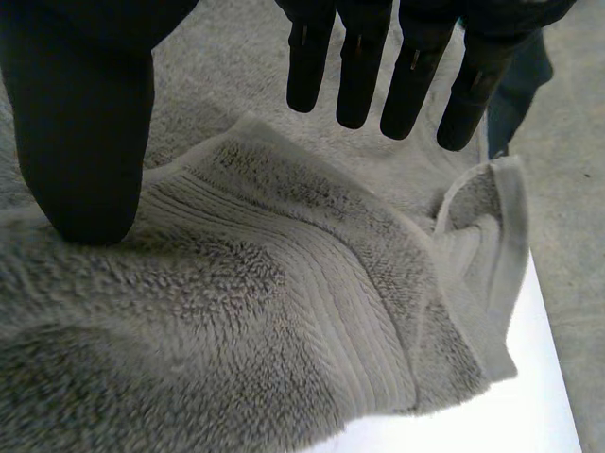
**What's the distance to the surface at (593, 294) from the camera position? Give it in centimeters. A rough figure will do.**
approximately 50 cm

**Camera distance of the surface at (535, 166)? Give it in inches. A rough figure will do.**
approximately 25 in

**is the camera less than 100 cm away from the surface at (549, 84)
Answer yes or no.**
yes

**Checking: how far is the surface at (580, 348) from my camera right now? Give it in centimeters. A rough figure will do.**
approximately 49 cm

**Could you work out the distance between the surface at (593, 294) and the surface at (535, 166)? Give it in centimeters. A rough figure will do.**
approximately 23 cm

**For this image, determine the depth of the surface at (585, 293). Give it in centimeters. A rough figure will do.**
approximately 51 cm

